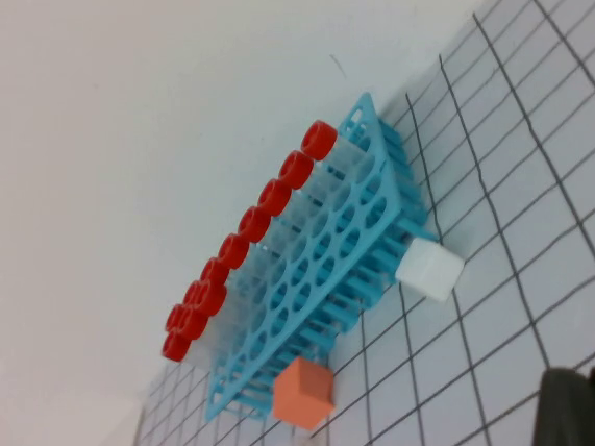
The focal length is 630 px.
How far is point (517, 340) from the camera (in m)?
0.367
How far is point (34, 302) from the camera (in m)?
0.833
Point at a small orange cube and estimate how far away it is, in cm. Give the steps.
Pixel: (304, 387)
Edge pixels: (292, 424), (316, 364)
Span in the image = sqrt((316 - 292)**2 + (424 - 364)**2) = 65 px
Actual span ~ 4.9 cm
Distance from the camera = focal length * actual span / span in the image = 630 * 4.9 / 65 = 47.5 cm
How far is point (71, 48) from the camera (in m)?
0.610
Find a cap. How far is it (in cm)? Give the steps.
Pixel: (297, 166)
Edge pixels: (286, 183), (305, 155)
Span in the image = sqrt((305 - 286)**2 + (183 - 155)**2) = 34 px
Actual span ~ 2.8 cm
Distance from the camera = focal length * actual span / span in the image = 630 * 2.8 / 34 = 51.9 cm
